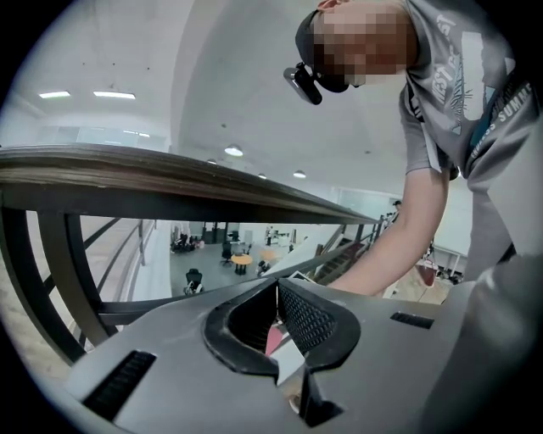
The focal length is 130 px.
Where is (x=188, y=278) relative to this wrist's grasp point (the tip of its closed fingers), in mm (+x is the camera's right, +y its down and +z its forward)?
(-2795, 1946, 3318)

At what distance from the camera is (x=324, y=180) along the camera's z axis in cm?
617.9

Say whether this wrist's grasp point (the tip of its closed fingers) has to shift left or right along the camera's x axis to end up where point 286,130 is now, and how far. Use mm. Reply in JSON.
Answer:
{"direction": "right", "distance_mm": 386}

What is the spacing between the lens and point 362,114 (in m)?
2.47

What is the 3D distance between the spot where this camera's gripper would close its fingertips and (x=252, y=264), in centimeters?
771.2

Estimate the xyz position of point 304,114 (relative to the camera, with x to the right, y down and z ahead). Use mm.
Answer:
(844, -3051, 3181)

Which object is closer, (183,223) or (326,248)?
(326,248)

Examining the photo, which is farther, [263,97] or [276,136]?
[276,136]

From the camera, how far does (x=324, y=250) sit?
13.785 feet

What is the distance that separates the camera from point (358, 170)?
520.4cm

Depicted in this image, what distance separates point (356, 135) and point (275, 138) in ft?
10.31

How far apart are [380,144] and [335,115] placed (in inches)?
80.32

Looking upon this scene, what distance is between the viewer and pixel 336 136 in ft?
12.63

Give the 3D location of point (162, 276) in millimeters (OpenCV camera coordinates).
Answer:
(-1100, 589, 940)

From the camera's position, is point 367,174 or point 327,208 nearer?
point 327,208

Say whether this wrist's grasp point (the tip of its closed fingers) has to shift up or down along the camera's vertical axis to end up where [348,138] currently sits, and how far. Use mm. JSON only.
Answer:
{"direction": "up", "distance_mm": 2805}

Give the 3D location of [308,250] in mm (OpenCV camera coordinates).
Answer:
(980, 1028, 3721)

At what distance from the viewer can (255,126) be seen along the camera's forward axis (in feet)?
13.89

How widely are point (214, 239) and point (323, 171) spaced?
8.26m

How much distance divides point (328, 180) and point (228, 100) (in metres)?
5.36

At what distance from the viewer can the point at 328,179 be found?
237.62 inches

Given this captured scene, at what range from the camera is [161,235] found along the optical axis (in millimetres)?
1772

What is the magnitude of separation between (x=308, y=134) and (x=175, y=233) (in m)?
8.25

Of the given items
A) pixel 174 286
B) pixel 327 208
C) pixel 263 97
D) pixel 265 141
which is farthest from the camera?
pixel 265 141

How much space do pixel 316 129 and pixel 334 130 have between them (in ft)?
1.97

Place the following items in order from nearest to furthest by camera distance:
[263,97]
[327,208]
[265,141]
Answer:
[327,208] → [263,97] → [265,141]

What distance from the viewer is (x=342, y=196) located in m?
6.91
